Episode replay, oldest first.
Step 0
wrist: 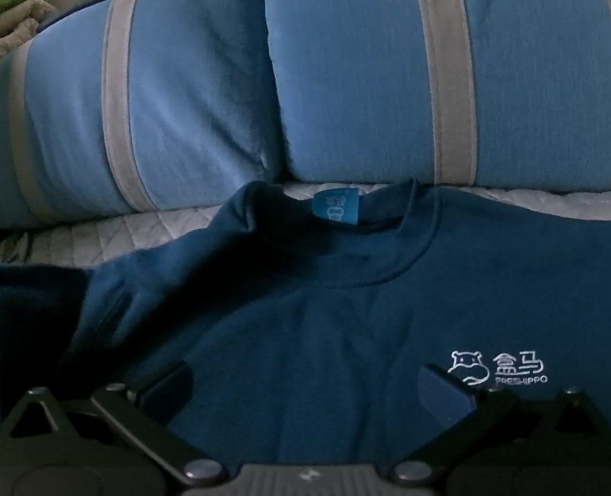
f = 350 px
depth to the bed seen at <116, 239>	40.9cm
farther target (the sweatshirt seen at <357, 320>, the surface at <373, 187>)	the surface at <373, 187>
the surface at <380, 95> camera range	30.8cm
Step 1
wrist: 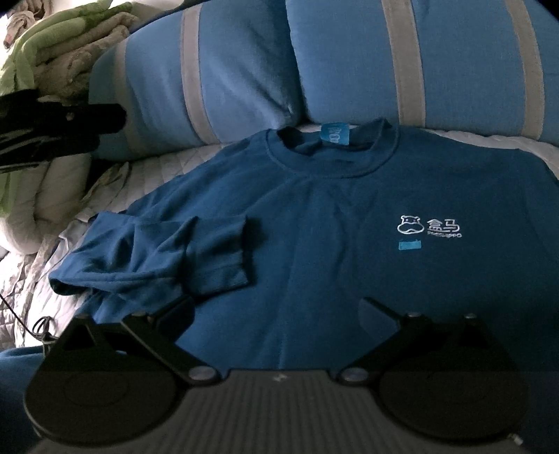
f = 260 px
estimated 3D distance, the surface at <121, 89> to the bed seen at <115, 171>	20.6cm
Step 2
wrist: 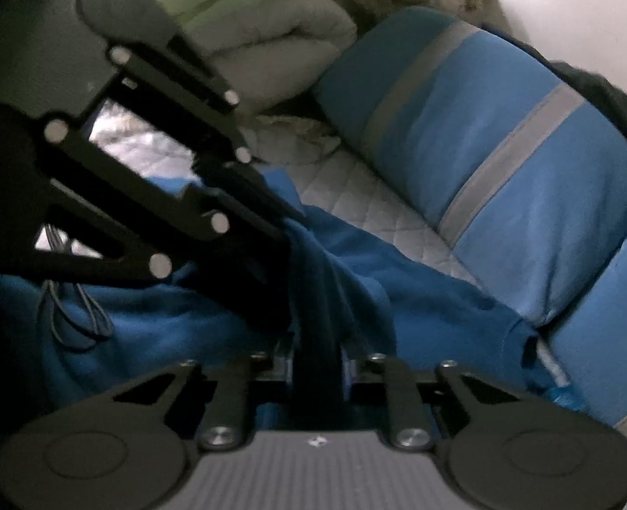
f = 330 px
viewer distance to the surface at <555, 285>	30.6cm
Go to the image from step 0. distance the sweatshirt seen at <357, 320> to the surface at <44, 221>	51.1cm
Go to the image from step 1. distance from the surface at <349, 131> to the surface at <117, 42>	77.0cm
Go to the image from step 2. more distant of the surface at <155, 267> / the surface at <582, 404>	the surface at <582, 404>
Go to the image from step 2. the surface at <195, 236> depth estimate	9.3cm
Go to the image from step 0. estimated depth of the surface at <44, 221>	45.7cm
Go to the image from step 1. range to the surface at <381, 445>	3.3cm
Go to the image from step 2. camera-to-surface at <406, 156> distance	46.1cm
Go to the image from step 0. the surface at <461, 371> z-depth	18.1cm
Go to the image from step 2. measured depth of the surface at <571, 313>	30.4cm
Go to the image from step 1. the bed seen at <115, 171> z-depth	54.6cm
